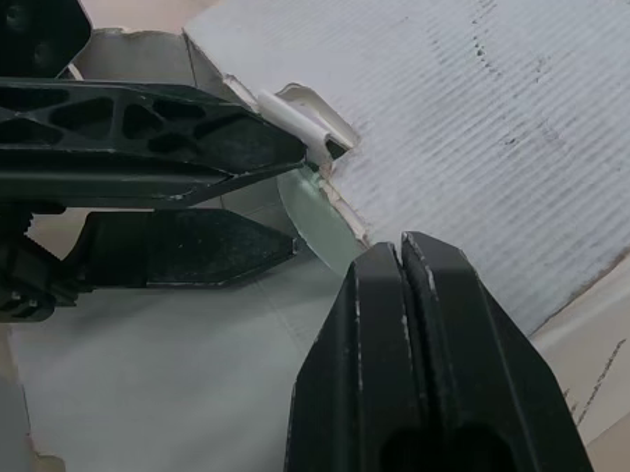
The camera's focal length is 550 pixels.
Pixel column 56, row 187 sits 11.9 cm from the camera.
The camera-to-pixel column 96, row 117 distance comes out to 11.8 cm.
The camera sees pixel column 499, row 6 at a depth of 13.8 cm.
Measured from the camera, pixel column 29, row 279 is 15.6 cm away.
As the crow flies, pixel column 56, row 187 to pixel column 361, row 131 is 6.8 cm.
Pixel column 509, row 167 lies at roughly 11.1 cm from the camera.
